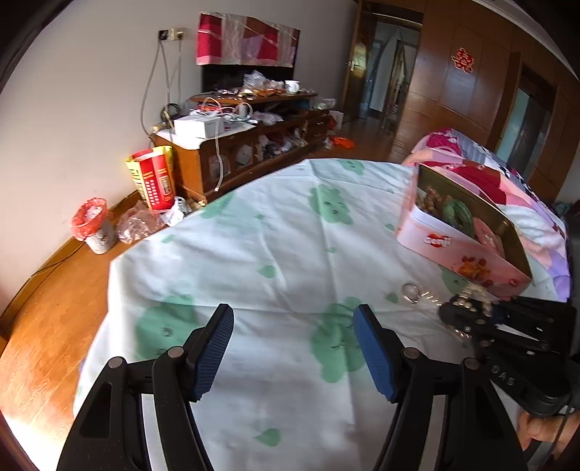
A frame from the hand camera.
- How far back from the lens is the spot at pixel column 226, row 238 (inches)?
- About 7.3 in.
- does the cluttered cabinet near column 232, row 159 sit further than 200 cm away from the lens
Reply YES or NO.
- NO.
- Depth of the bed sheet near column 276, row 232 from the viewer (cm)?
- About 20.2 cm.
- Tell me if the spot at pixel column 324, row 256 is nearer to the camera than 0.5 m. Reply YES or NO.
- YES.
